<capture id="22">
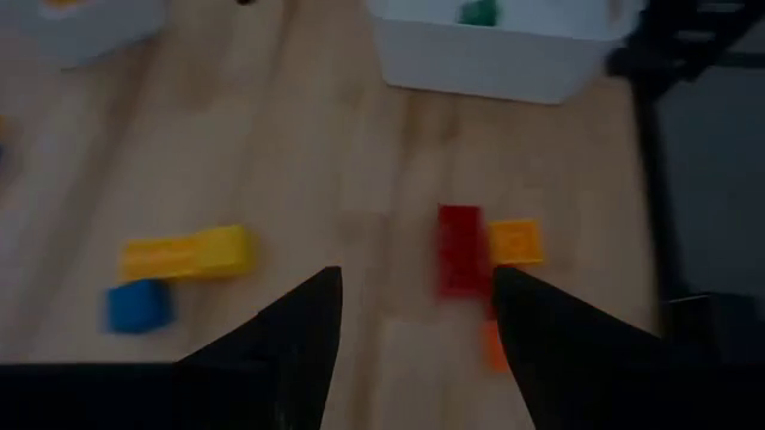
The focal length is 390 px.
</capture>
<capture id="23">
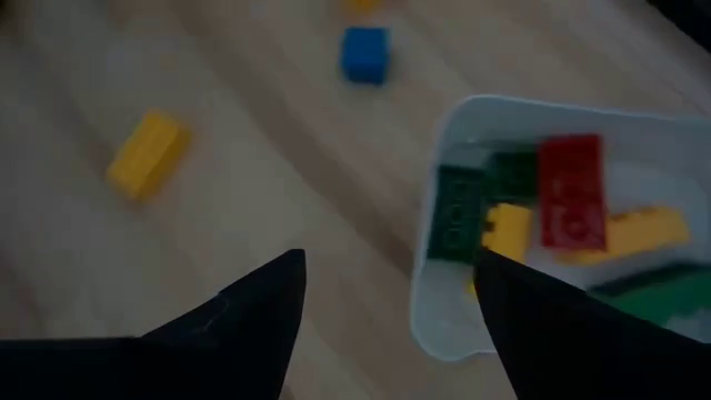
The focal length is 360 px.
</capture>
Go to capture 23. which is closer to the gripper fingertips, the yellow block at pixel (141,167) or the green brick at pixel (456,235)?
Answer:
The green brick.
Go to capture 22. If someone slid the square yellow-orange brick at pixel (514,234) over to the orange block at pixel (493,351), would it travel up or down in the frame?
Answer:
Down.
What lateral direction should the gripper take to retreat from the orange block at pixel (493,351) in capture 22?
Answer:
Left.
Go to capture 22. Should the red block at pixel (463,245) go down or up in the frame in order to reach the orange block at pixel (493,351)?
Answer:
Down.
